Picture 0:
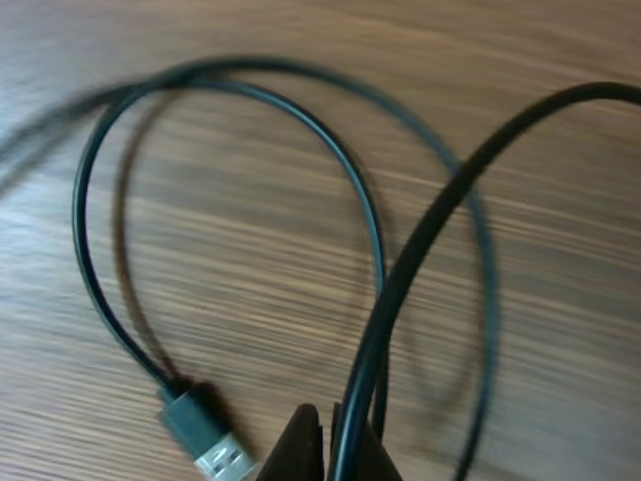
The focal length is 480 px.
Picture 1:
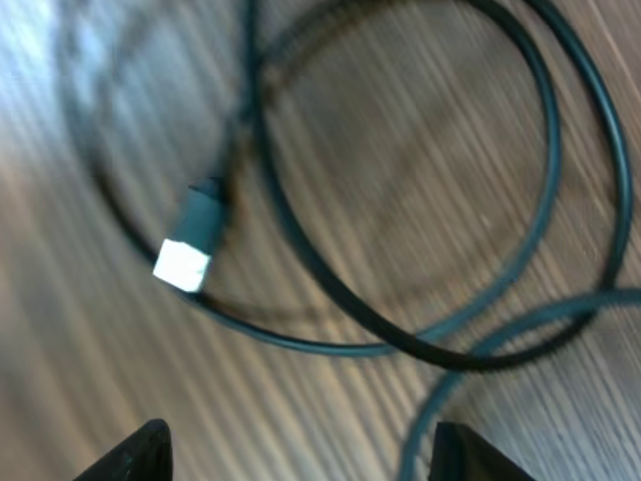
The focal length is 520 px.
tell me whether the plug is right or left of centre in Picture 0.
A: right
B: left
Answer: B
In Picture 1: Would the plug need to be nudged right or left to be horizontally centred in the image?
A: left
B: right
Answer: B
